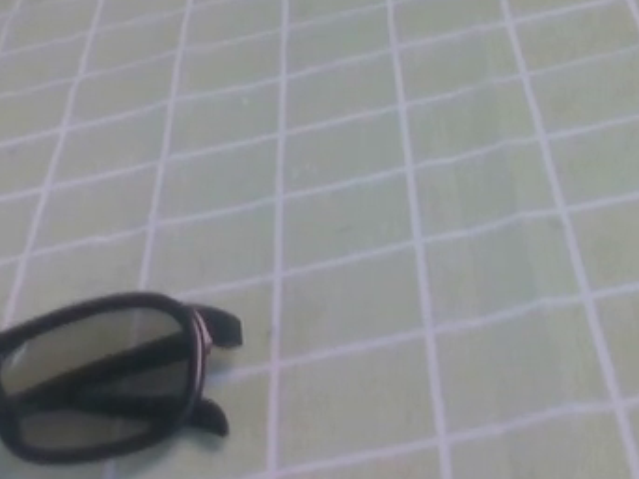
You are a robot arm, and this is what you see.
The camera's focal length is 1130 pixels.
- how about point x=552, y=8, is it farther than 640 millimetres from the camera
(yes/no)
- no
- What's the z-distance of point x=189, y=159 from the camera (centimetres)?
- 44.5 centimetres
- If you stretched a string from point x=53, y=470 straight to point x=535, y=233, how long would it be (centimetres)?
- 16.5 centimetres
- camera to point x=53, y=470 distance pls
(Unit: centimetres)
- 34.3 centimetres
